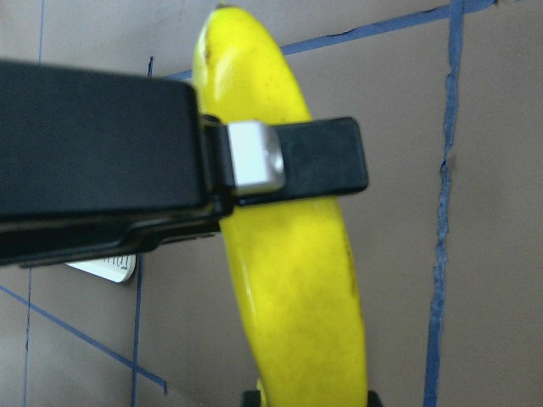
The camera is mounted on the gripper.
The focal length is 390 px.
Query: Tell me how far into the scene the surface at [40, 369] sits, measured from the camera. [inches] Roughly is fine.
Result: Maybe 30 inches.
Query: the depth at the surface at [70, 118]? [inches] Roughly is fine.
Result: The depth is 3 inches.
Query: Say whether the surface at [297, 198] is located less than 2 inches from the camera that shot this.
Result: no
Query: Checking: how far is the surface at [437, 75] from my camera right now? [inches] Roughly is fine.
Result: Roughly 12 inches.
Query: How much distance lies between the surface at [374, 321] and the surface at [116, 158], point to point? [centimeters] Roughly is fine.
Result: That's roughly 30 centimeters.
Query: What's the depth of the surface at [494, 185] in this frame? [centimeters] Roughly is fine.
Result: I'd estimate 27 centimeters.
